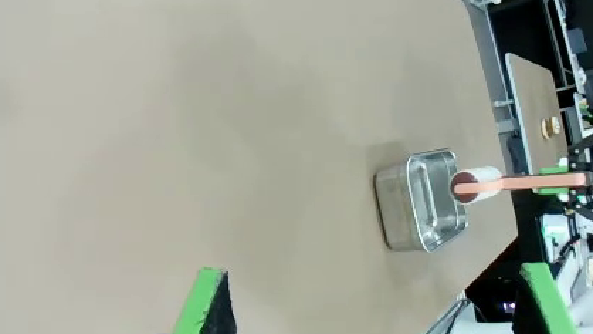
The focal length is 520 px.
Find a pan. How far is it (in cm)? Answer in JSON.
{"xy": [412, 206], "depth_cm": 61.5}
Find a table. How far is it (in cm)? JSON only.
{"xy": [128, 73], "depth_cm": 36.9}
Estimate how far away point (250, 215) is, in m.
0.454
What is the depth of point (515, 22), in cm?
452.6
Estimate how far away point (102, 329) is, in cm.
30.2
